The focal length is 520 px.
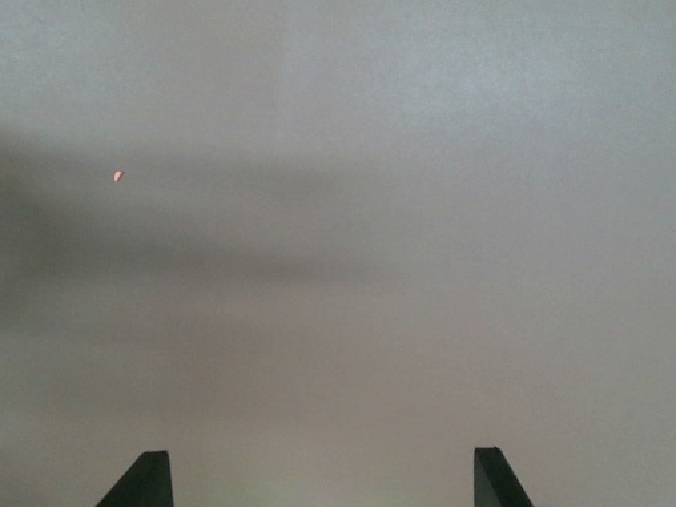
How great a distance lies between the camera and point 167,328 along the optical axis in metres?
0.65

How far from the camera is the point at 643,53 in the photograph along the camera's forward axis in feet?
1.70

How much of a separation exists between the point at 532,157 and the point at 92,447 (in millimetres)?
678

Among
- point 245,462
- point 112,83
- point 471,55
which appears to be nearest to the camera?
point 471,55

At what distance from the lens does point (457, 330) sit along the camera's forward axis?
24.26 inches

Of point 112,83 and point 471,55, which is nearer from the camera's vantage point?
point 471,55

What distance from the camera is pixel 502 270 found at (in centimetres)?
59.2

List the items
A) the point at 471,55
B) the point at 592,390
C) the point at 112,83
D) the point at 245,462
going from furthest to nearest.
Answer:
the point at 245,462 > the point at 592,390 > the point at 112,83 > the point at 471,55

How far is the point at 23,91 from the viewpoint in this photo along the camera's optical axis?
1.911 ft

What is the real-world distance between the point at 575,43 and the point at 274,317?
17.63 inches

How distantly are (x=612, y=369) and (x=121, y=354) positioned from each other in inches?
24.22

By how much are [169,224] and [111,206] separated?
0.07 metres

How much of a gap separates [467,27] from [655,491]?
634mm

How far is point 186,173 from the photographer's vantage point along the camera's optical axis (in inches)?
23.31

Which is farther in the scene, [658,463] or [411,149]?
[658,463]

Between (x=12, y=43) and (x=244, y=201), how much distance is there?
11.63 inches

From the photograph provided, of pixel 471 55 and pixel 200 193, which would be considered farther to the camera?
pixel 200 193

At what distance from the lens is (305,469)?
0.69m

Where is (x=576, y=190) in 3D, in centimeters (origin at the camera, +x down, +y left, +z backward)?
(-6.9, -26.4, -56.1)

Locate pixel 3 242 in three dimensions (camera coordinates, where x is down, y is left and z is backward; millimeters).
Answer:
(-12, 404, -633)

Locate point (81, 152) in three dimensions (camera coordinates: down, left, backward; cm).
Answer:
(-11.4, 29.0, -59.5)

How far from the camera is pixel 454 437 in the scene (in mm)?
655

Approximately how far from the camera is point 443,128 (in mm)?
556
